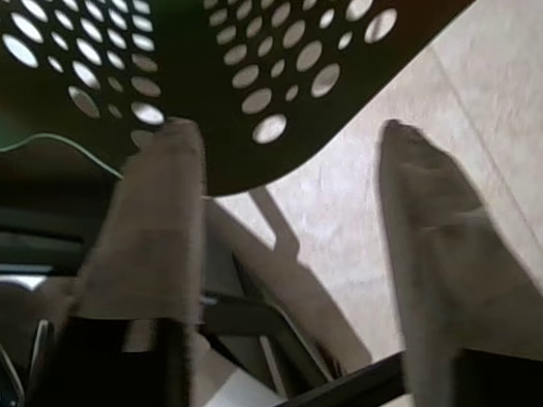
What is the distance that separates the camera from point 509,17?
62.6 cm

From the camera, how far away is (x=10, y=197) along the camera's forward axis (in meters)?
0.624

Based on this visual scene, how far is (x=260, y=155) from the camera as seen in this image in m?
0.346

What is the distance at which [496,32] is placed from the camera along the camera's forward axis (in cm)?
63.5

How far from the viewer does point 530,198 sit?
2.421 ft

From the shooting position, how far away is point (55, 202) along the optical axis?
63.0 cm

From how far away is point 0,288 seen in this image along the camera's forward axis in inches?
18.64

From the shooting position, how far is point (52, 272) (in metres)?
0.480

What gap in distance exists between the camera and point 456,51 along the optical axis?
0.643 m
